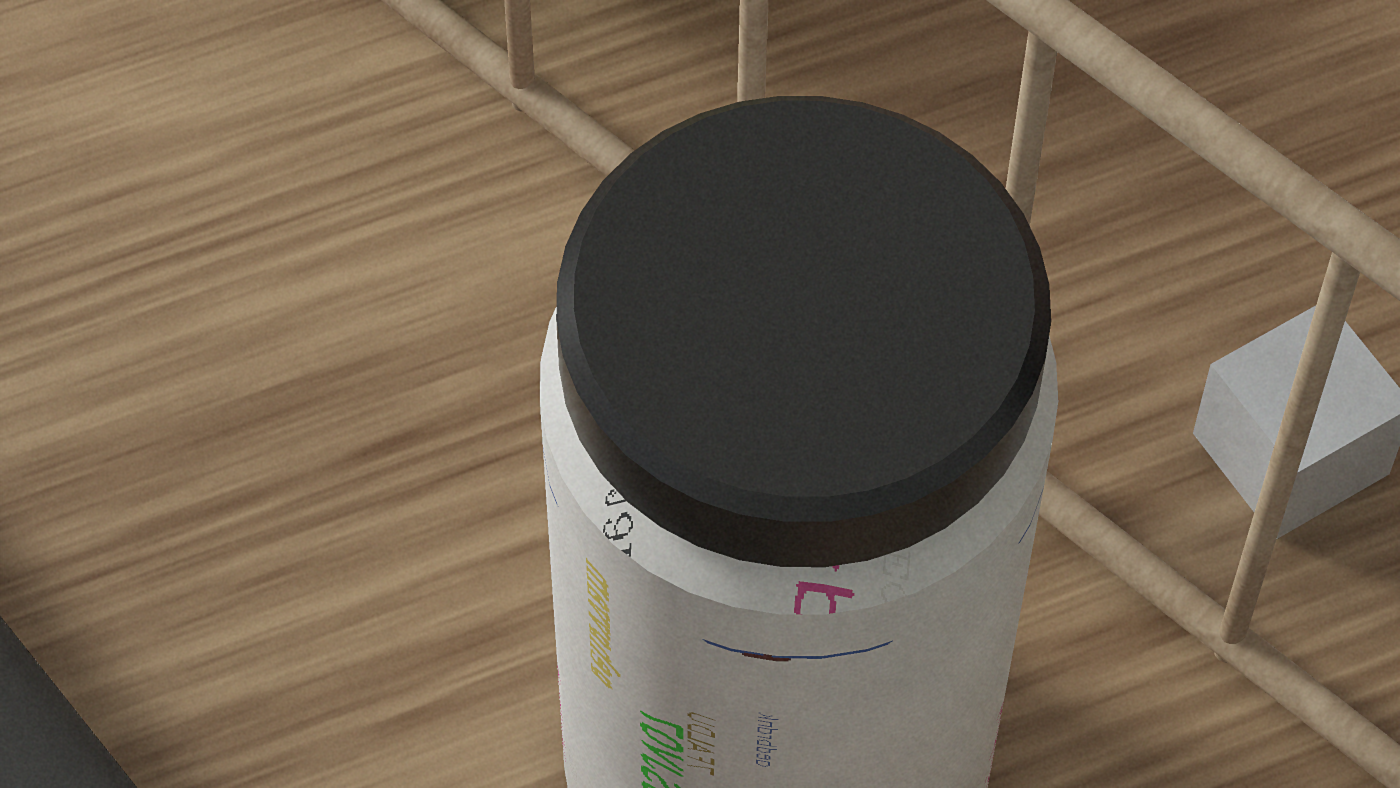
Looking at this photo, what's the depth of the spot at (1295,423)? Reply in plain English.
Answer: The depth is 18.5 inches.
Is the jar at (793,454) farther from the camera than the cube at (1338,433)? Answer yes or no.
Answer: no
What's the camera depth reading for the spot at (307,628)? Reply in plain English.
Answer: Depth: 21.0 inches.
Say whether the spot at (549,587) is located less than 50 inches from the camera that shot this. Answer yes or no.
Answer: yes
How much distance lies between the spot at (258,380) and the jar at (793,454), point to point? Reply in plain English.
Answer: roughly 6.8 inches
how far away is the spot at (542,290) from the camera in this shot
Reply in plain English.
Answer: Close to 22.1 inches.
